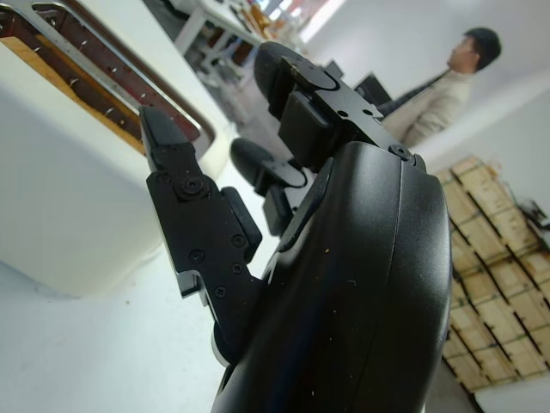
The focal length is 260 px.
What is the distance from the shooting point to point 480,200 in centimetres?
230.2

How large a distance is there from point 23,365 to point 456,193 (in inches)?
117.16

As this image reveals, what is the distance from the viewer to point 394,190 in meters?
0.070

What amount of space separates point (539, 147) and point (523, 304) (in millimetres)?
1374

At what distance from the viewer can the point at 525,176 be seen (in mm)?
2261

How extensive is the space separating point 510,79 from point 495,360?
266.7 cm

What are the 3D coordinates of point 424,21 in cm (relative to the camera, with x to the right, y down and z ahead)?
(157.0, -178.5, 250.8)

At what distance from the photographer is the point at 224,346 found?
62 millimetres

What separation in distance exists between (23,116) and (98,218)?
0.069 m

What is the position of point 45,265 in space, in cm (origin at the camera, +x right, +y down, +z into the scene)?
(-17.1, 4.9, 19.7)

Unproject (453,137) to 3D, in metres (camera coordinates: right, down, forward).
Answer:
(1.860, -0.643, 2.547)

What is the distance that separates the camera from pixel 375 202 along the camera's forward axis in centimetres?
6.6

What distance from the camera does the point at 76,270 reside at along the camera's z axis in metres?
0.201

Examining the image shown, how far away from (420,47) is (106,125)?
129.37 inches

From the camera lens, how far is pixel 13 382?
0.170m

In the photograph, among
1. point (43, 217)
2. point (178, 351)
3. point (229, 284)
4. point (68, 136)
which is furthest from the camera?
point (178, 351)

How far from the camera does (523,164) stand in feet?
7.423

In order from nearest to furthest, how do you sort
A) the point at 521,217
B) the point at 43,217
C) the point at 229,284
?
the point at 229,284, the point at 43,217, the point at 521,217

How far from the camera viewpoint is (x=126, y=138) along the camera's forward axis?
174 mm

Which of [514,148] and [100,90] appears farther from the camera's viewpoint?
[514,148]

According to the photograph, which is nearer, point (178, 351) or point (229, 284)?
point (229, 284)

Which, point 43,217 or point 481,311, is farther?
point 481,311

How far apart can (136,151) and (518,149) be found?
3199 millimetres
